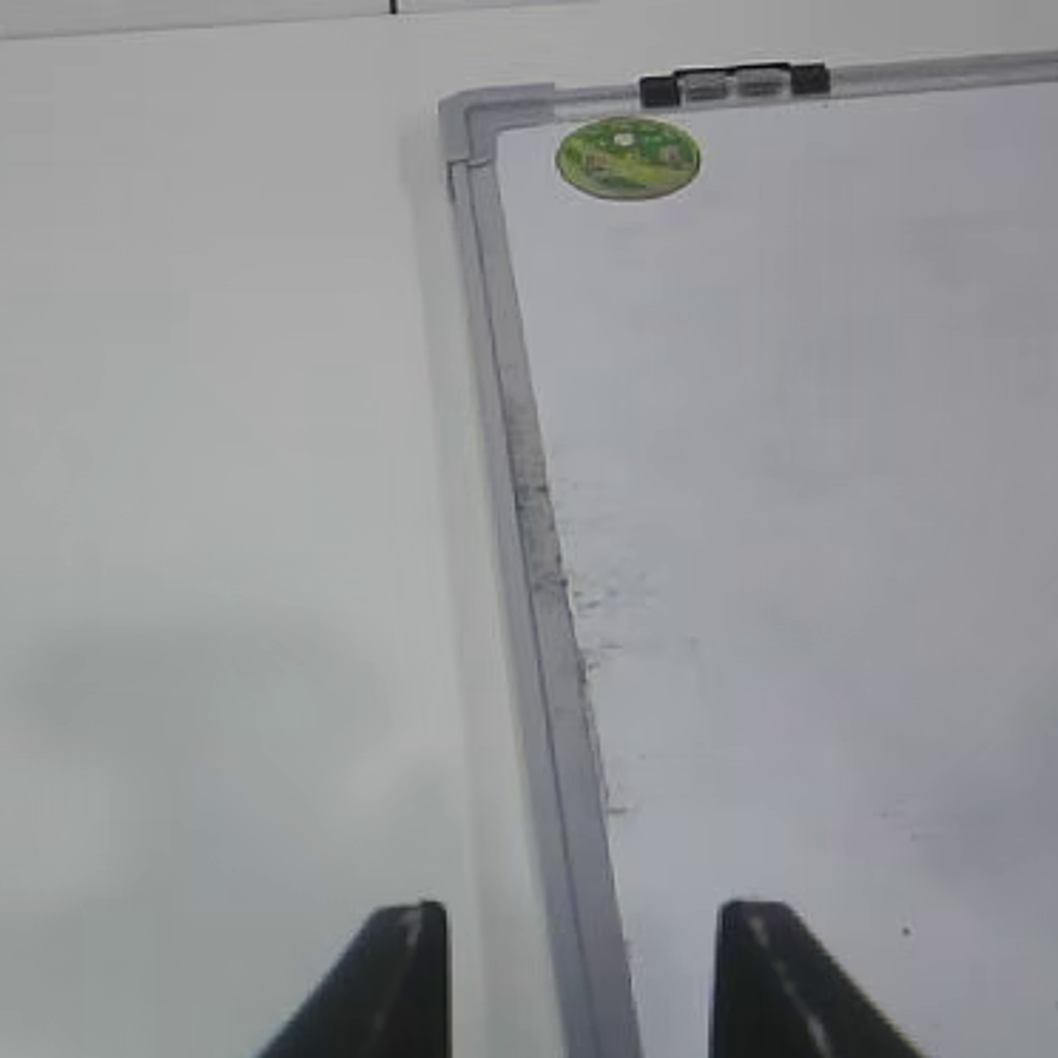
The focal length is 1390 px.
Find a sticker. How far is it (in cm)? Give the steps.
Location: (615, 157)
Endpoints: (558, 159), (701, 159)
Apparent size = 701 - 558 = 143 px
Physical size ~ 5.4 cm
Distance = focal length * physical size / apparent size = 1390 * 5.4 / 143 = 52.5 cm
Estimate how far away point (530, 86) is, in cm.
56.2
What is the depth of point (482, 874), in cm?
34.9
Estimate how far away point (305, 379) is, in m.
0.465
